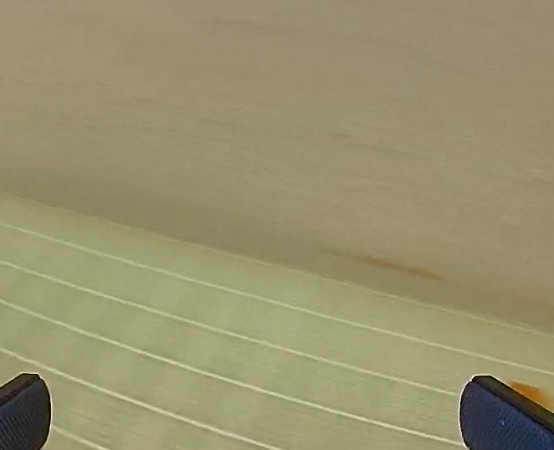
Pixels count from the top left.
Prompt: Nearer to camera: the spot at (316,265), or the spot at (270,357)?
Response: The spot at (270,357)

Prompt: Nearer to camera: the spot at (407,406), or the spot at (318,128)?
Response: The spot at (407,406)

Prompt: Range to the spot at (115,251)? A rough figure will do.
Response: 41 cm

Prompt: Is the camera more than 20 cm away from the spot at (390,309)?
Response: Yes

Prompt: How far back from the lens is the spot at (110,17)? A rough figure will do.
Response: 38 cm

Prompt: Work out how far the spot at (316,265) is from the spot at (110,17). A rough figure will do.
Response: 22 cm

